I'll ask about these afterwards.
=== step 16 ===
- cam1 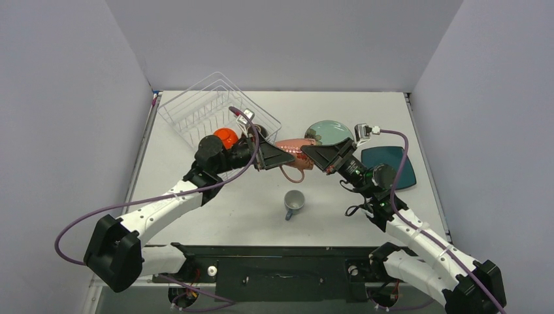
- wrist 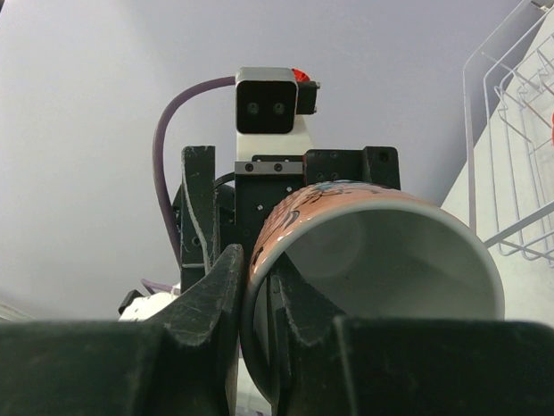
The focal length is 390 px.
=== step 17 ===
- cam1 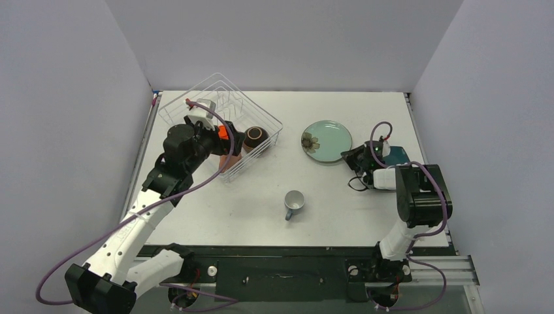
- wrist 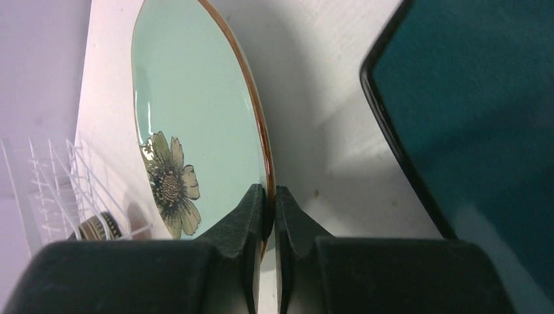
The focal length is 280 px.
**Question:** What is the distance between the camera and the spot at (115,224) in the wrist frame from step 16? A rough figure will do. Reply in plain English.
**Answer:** Maybe 776 millimetres.

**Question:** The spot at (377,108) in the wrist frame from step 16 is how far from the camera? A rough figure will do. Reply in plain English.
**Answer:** Its depth is about 781 millimetres.

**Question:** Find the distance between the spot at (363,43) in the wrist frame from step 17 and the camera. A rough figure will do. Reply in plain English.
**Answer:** Somewhere near 118 millimetres.

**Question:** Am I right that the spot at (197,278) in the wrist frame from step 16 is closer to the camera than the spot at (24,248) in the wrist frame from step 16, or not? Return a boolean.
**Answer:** true

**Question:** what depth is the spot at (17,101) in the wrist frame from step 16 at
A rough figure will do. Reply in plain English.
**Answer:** About 734 millimetres.

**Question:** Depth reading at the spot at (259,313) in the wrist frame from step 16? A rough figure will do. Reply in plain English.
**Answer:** The depth is 120 millimetres.

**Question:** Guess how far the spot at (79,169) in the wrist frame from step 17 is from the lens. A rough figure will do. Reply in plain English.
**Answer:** It's 664 millimetres away.

